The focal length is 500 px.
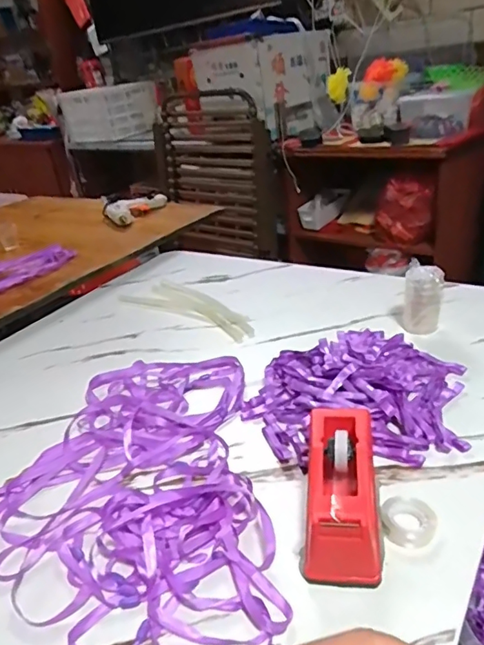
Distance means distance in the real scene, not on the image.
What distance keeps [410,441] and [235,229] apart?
5.399 feet

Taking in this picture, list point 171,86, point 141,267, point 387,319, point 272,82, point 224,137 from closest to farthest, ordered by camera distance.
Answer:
1. point 387,319
2. point 141,267
3. point 272,82
4. point 224,137
5. point 171,86

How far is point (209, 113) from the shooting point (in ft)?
6.84

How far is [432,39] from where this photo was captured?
78.51 inches

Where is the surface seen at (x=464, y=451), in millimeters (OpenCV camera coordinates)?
(232, 135, 525)

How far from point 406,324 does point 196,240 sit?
1.46 m

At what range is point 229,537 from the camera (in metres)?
0.45

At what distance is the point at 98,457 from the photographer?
0.58 meters

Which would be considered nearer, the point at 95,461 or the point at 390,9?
the point at 95,461

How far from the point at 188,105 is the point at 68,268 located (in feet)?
5.76

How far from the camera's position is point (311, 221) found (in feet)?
6.84

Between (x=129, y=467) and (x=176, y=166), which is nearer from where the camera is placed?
(x=129, y=467)

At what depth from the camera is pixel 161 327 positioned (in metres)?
0.87

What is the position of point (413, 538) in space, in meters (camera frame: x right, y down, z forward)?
(0.150, 0.189, 0.441)

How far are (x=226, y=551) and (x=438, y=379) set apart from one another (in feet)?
1.12

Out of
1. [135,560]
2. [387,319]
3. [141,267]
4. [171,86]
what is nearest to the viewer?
[135,560]

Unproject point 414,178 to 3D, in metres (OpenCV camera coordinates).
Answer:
(0.612, -0.511, 1.784)

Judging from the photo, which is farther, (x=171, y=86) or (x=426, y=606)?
(x=171, y=86)

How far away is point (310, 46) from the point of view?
2.00 meters

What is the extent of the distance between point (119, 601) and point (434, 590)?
0.845 ft

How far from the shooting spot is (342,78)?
1.84 meters

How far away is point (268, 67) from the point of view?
5.967 ft

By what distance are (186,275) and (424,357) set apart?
54.8 centimetres
